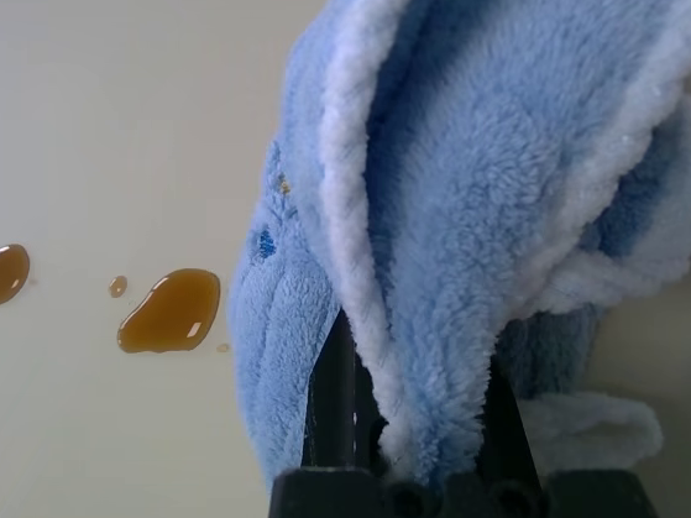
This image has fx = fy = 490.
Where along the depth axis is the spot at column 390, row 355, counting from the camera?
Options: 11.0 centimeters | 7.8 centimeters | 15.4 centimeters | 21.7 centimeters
7.8 centimeters
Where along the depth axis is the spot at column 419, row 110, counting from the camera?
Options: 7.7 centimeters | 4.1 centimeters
7.7 centimeters
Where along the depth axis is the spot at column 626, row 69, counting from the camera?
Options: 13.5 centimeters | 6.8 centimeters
6.8 centimeters
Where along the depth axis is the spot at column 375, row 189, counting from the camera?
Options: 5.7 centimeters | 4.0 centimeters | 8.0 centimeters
8.0 centimeters
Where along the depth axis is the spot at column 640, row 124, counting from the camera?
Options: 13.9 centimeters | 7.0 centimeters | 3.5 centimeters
7.0 centimeters
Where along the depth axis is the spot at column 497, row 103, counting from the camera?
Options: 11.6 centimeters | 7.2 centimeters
7.2 centimeters
